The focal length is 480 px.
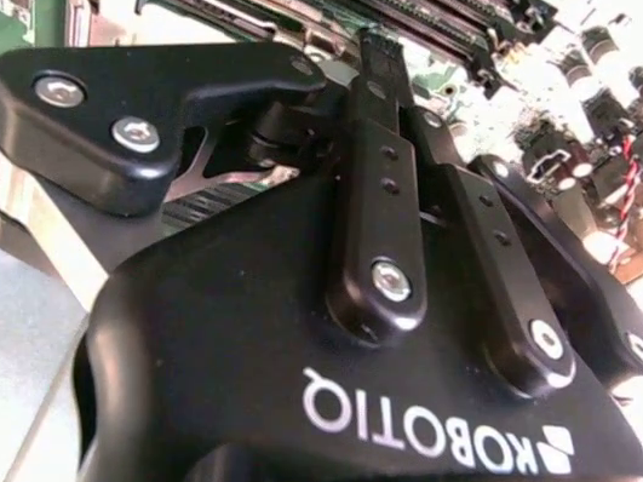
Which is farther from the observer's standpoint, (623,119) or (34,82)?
(623,119)

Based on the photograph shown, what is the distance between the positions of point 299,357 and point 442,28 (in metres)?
0.119

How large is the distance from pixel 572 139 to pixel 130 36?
15.1 cm

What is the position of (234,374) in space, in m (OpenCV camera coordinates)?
(-0.009, 0.014, 0.053)

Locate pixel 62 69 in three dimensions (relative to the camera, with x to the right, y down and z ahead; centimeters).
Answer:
(-4.0, -2.7, 7.3)

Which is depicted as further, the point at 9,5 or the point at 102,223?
the point at 9,5

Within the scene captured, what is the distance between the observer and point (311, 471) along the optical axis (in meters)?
0.049

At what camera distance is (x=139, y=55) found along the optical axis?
84mm

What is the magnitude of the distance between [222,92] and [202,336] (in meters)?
0.052

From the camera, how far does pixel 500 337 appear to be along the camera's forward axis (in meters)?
0.069

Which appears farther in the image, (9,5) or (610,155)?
(610,155)

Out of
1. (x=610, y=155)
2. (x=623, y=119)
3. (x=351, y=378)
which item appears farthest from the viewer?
(x=610, y=155)

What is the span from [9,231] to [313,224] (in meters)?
0.054

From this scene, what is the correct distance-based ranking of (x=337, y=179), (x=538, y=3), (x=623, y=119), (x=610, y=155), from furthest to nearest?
(x=610, y=155), (x=623, y=119), (x=538, y=3), (x=337, y=179)

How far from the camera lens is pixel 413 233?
0.249 feet

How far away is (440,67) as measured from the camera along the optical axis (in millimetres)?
152

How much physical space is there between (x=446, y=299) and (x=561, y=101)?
11.6 centimetres

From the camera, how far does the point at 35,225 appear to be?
2.98 inches

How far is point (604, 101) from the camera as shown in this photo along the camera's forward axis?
0.155 m

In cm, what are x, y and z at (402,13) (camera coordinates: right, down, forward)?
(2.3, -6.5, 13.6)

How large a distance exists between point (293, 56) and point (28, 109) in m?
0.060

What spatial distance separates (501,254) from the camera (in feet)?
0.264

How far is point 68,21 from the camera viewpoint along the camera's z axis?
146mm
